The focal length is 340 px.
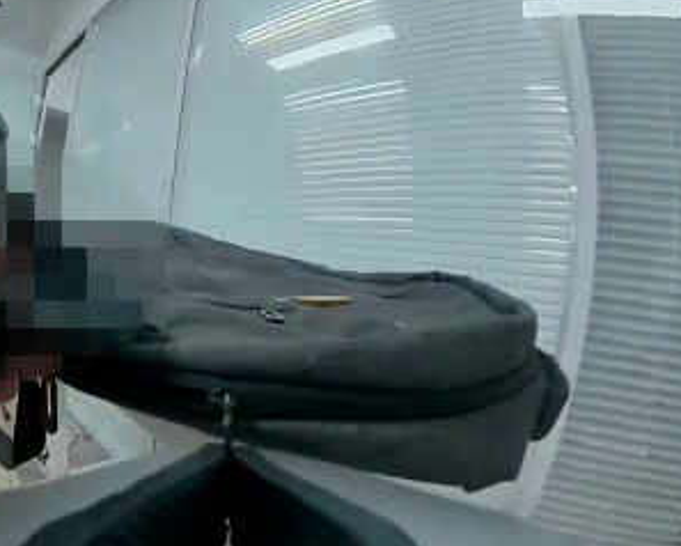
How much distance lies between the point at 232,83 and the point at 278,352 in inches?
42.69

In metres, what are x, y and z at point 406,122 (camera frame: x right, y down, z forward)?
(0.154, -0.321, 0.739)

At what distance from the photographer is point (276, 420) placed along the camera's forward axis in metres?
0.12

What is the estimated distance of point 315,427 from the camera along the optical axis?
115 mm

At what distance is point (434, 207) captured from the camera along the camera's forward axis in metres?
0.72

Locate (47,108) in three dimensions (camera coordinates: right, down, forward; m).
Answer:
(-2.271, -1.391, 1.957)

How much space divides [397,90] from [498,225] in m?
0.36

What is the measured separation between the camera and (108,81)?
4.392 feet

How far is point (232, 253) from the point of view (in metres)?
0.43

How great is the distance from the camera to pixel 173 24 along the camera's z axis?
1111 millimetres

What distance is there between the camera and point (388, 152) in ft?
2.49

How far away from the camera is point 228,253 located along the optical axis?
0.42 meters

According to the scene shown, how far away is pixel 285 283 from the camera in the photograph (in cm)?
36.5

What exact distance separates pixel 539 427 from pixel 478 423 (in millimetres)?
75

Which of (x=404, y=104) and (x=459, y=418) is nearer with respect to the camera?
(x=459, y=418)

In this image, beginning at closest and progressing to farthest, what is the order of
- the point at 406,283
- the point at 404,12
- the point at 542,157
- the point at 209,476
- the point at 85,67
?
the point at 209,476, the point at 406,283, the point at 542,157, the point at 404,12, the point at 85,67

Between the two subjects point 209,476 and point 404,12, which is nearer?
point 209,476

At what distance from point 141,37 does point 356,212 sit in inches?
54.56

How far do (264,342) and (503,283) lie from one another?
0.63 metres

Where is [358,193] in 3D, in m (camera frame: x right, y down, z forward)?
(0.044, -0.177, 0.786)

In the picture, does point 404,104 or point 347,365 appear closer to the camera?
point 347,365

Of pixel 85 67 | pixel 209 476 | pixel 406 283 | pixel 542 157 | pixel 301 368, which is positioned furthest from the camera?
pixel 85 67

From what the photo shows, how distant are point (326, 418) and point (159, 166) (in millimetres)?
1245
